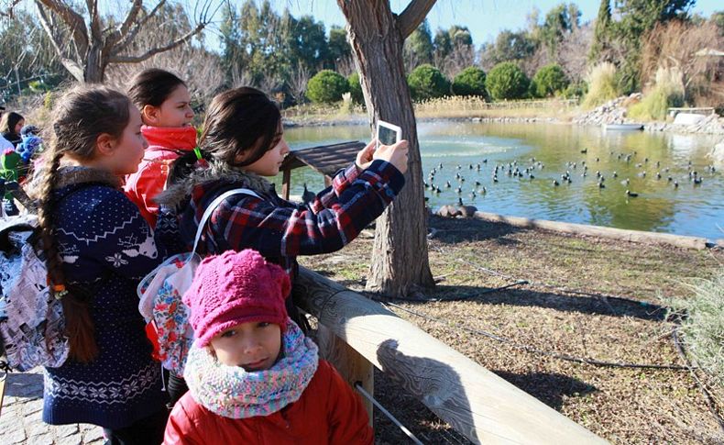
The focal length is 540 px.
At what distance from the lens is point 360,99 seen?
36.3 metres

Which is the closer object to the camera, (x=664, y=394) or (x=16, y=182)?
(x=664, y=394)

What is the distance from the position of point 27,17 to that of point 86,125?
7.21 meters

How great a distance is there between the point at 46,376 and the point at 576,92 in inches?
1357

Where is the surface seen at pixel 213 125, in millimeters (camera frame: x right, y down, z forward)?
(-433, -284, 1591)

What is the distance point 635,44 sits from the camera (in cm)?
2819

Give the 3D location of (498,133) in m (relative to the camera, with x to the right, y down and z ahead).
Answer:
(6.20, -4.05, 24.73)

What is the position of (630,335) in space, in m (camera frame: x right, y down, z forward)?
(1.85, 0.78, 3.74)

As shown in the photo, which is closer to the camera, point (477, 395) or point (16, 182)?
point (477, 395)

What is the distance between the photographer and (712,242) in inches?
261

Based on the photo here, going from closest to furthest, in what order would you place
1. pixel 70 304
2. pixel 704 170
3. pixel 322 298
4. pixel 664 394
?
pixel 70 304
pixel 322 298
pixel 664 394
pixel 704 170

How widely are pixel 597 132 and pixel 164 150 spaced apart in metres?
23.8

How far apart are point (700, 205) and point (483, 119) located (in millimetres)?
22168

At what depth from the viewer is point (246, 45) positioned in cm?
3228

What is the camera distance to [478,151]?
18.3 meters

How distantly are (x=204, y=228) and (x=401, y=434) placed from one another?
5.42 ft

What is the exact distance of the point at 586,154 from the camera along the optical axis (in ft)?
56.2

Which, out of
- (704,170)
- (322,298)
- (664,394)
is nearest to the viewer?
(322,298)

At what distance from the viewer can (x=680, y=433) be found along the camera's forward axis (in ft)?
8.68

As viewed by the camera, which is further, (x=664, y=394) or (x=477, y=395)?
(x=664, y=394)

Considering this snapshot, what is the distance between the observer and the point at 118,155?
1.62 m

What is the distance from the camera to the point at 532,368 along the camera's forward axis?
3.32 metres

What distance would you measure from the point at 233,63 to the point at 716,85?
2456 centimetres
